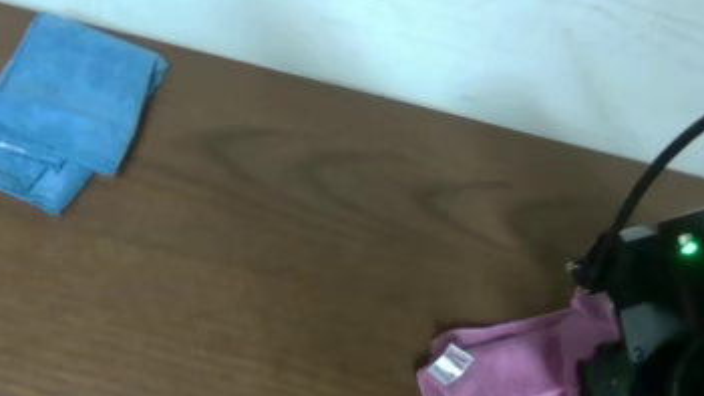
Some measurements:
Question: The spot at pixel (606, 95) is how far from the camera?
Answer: The camera is 655 mm from the spot at pixel (606, 95).

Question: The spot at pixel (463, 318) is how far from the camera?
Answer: The camera is 561 mm from the spot at pixel (463, 318).

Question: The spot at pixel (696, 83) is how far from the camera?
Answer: The camera is 630 mm from the spot at pixel (696, 83).

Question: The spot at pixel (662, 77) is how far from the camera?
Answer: The camera is 630 mm from the spot at pixel (662, 77).

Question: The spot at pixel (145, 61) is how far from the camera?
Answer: The camera is 564 mm from the spot at pixel (145, 61).

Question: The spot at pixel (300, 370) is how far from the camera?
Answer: The camera is 500 mm from the spot at pixel (300, 370).

